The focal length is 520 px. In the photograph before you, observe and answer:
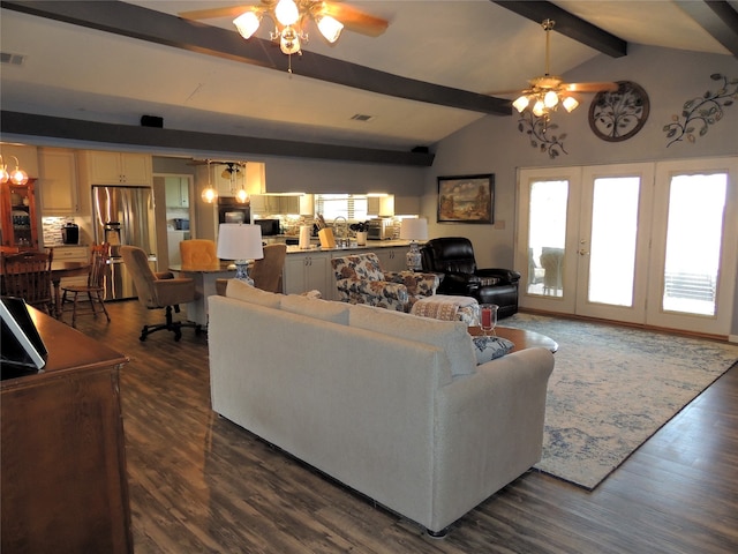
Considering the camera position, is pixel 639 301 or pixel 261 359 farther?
pixel 639 301

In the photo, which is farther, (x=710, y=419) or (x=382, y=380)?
(x=710, y=419)

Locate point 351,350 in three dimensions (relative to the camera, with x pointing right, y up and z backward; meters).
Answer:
(-0.09, -0.36, -2.56)

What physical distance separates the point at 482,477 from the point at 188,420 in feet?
7.11

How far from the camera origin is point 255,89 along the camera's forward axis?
5.91 meters

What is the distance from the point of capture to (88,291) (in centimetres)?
681

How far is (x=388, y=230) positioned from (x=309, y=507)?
7.29 metres

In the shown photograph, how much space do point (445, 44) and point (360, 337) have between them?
4.28 m

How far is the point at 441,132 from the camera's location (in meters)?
8.55

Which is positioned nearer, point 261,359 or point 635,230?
point 261,359

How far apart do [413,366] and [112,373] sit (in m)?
1.19

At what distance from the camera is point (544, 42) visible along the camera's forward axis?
6.13 m

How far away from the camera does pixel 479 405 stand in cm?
238

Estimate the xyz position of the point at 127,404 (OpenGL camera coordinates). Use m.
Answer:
(-1.84, -0.97, -3.96)

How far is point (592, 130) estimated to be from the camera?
696cm

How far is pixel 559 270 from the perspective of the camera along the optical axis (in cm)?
753

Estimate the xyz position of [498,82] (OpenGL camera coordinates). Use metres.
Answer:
(1.75, 2.62, -7.01)

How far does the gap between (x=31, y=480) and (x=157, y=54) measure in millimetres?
4297

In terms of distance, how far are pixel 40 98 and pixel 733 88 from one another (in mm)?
7449

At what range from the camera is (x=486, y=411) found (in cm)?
244

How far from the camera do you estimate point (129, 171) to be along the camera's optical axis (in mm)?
8398

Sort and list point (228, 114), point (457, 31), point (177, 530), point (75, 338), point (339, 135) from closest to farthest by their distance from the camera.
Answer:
point (75, 338)
point (177, 530)
point (457, 31)
point (228, 114)
point (339, 135)

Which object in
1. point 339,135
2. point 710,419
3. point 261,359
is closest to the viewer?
point 261,359
